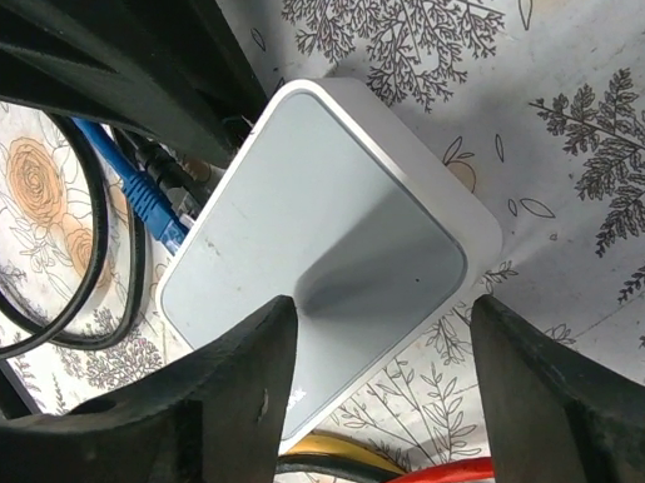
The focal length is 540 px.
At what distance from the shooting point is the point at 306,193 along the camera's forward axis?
13.7 cm

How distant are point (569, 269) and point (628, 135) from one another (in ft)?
0.117

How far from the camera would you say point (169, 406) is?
77mm

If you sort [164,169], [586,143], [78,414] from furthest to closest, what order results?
1. [164,169]
2. [586,143]
3. [78,414]

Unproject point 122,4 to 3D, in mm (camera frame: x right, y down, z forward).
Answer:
(-42, -50, 119)

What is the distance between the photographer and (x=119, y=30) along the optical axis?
120mm

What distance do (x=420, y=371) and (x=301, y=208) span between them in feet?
0.214

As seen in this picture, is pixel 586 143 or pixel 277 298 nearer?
pixel 586 143

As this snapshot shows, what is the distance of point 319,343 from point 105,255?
0.396 ft

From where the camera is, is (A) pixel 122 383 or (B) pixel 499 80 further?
(A) pixel 122 383

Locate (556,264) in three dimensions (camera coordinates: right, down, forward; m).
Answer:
(0.060, 0.006, 0.133)

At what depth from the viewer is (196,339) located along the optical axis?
0.182m

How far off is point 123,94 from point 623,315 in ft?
0.442

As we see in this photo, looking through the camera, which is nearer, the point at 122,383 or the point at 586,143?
the point at 586,143

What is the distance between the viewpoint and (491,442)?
0.122 m

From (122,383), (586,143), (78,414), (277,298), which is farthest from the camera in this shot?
(122,383)

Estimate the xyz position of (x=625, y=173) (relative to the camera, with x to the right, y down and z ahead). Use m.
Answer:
(0.070, -0.016, 0.118)

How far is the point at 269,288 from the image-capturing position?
0.511 feet

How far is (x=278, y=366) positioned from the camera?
0.418 ft

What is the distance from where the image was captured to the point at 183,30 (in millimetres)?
143

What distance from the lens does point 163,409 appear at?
2.93 inches

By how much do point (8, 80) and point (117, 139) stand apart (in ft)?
0.165

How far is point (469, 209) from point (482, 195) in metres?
0.013
